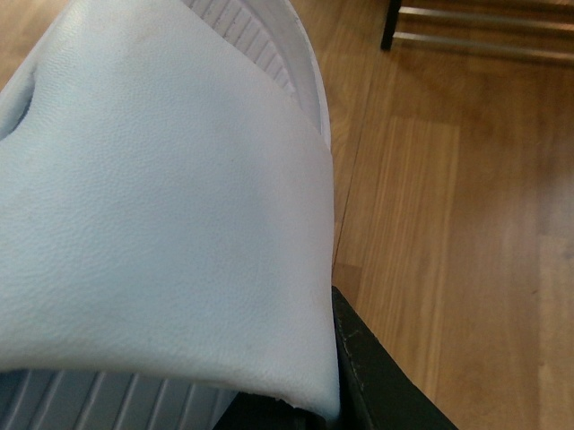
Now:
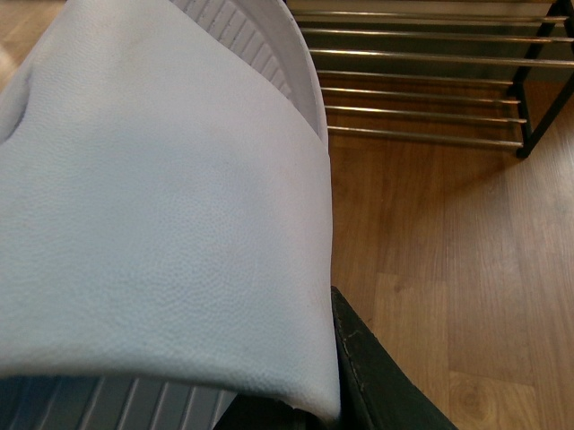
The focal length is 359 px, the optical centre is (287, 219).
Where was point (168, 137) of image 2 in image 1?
moved
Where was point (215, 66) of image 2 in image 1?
moved
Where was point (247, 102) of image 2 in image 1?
moved
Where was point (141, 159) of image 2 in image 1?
moved
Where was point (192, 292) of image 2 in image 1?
moved
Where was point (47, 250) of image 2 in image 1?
moved
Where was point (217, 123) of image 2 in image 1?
moved
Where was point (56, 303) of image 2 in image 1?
moved
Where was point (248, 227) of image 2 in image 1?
moved
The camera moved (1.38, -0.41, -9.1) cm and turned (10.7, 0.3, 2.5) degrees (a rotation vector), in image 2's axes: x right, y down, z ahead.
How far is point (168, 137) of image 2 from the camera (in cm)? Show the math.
Match in image 1: it moved, so can't triangulate
Depth ≈ 6.4 cm
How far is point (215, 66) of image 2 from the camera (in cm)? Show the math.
Match in image 1: it moved, so can't triangulate
Depth ≈ 7.8 cm
